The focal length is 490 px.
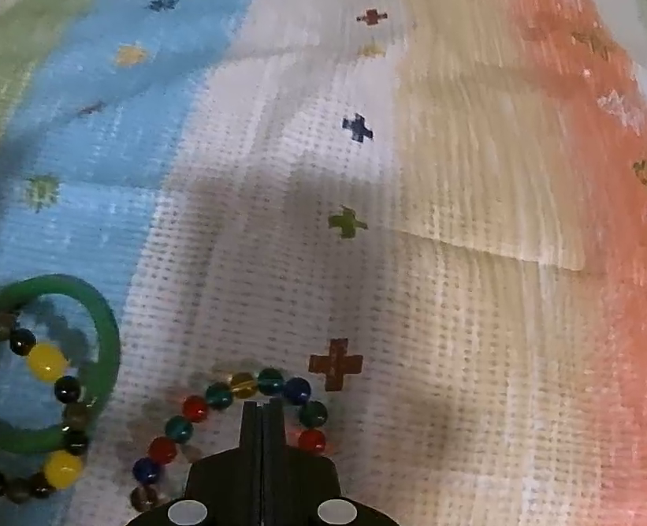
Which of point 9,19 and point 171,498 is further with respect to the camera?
point 9,19

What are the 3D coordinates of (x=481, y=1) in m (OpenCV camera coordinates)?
(0.127, -0.203, 0.325)

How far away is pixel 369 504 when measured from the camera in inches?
5.83

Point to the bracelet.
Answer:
(46, 359)

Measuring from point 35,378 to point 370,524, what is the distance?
0.485ft

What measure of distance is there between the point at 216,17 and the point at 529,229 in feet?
0.740

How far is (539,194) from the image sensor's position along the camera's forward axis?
22.4 centimetres

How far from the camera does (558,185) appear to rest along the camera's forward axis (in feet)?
0.755

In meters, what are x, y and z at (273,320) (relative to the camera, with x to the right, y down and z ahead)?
(-0.019, 0.021, 0.179)

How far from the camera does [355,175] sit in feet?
0.709

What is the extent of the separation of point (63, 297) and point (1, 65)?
0.642ft

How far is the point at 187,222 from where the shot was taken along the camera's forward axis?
0.196 meters

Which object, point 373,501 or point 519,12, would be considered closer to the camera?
point 373,501

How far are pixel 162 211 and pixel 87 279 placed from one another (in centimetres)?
4.3

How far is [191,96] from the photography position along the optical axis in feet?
0.764

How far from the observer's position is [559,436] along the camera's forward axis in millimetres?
166

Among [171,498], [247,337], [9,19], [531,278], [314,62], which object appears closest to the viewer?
[171,498]

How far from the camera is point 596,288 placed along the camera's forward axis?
7.91 inches
